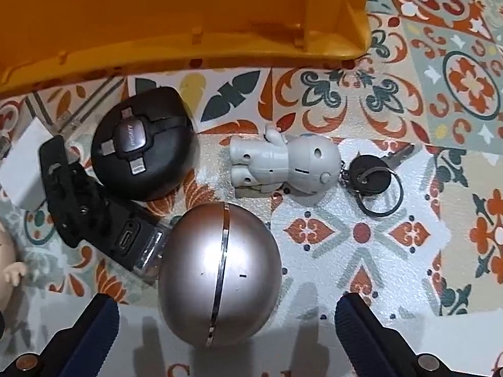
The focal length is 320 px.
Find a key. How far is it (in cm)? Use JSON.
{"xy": [375, 173], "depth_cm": 14.2}
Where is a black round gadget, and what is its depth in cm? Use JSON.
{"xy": [141, 145], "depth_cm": 14.0}
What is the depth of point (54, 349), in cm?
7.5
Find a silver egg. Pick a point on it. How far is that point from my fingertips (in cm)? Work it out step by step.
Where the fingertips would meet: at (228, 300), depth ≈ 12.9 cm
Silver egg: at (221, 276), depth ≈ 12.2 cm
Forward = object depth − fingertip depth = 12.2 − 12.9 = -0.7 cm
Right of the fingertips ≈ -0.3 cm
Down from the fingertips ≈ -1.2 cm
Total distance = √(forward² + right² + down²) = √((-0.7)² + (-0.3)² + (-1.2)²) = 1.4 cm
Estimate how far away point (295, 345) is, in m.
0.139
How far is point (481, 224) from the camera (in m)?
0.134
